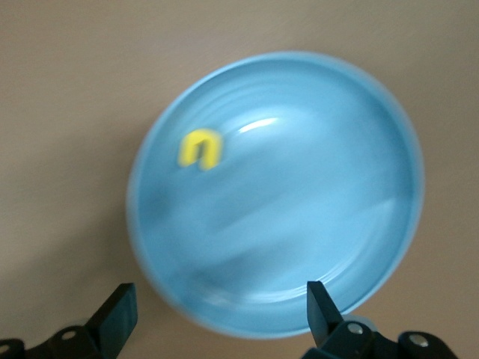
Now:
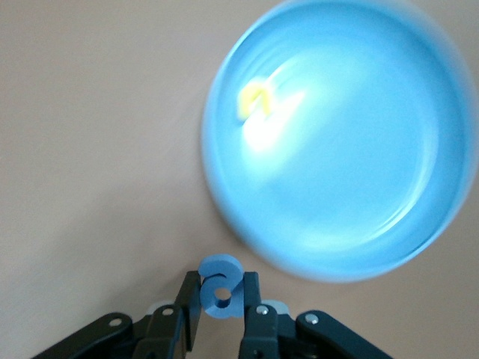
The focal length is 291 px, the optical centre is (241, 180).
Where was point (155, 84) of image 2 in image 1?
[99, 105]
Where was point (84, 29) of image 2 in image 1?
[24, 24]
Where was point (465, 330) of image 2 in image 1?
out of view
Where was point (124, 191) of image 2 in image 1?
[51, 209]
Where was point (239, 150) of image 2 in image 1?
[175, 193]
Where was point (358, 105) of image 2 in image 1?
[313, 170]
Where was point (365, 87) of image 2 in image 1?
[326, 152]
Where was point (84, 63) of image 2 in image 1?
[21, 65]
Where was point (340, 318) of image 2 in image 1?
[242, 355]
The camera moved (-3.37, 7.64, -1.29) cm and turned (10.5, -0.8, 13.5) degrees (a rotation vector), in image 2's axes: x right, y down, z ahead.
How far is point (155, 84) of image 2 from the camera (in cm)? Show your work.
Match in image 1: (99, 105)
Lens distortion: small
Without the rotation = (99, 105) rotated by (-10.5, 0.8, -13.5) degrees = (100, 193)
Shift in y = 193 - 84 = 109 px
Pixels from centre = 193 - 180 = 13 px
Depth = (focal length * move down - pixels from centre * move ahead) / shift = (291 * 7.64 - 13 * (-1.29)) / 109 = (2223.24 - (-16.77)) / 109 = 2240.01 / 109 = 20.6 cm
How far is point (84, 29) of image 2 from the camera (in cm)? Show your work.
Match in image 1: (24, 24)
Lens distortion: small
Without the rotation = (24, 24) rotated by (-10.5, 0.8, -13.5) degrees = (21, 137)
Shift in y = 137 - 29 = 108 px
Pixels from centre = 137 - 180 = -43 px
Depth = (focal length * move down - pixels from centre * move ahead) / shift = (291 * 7.64 - (-43) * (-1.29)) / 108 = (2223.24 - 55.47) / 108 = 2167.77 / 108 = 20.1 cm
